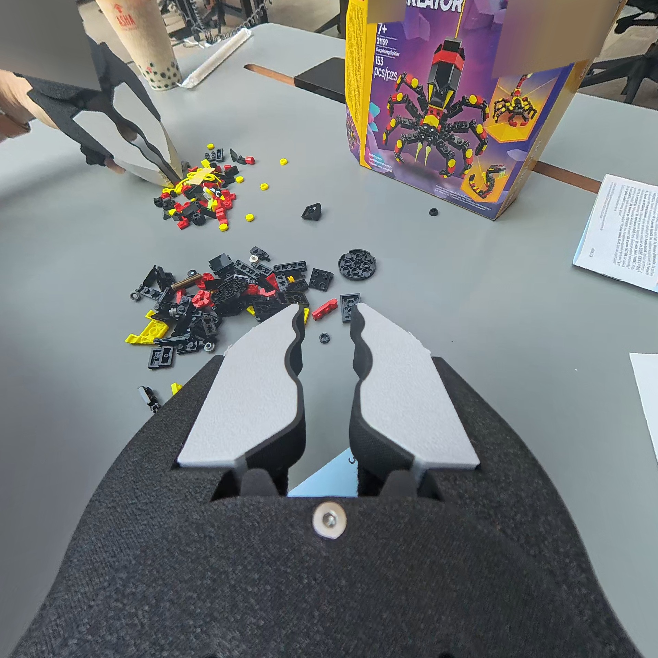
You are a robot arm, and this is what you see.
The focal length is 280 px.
(1) Which is closer to where the photo was taken from, the grey table at <463, 302> or the drink cup at <149, 43>? Reply in plain English.
Solution: Comparing the grey table at <463, 302> with the drink cup at <149, 43>, the nearer to the camera is the grey table.
(2) Depth check: which is nearer the camera, pixel <116, 600> or the black round plate at <357, 264>? Reply in plain English.
Solution: Measured from the camera, the closer of pixel <116, 600> and the black round plate at <357, 264> is pixel <116, 600>.
(3) distance camera pixel <630, 654>
Report lengths in centimetres. Reply in plain English.
Solution: From the lens, pixel <630, 654> is about 3.9 centimetres away.
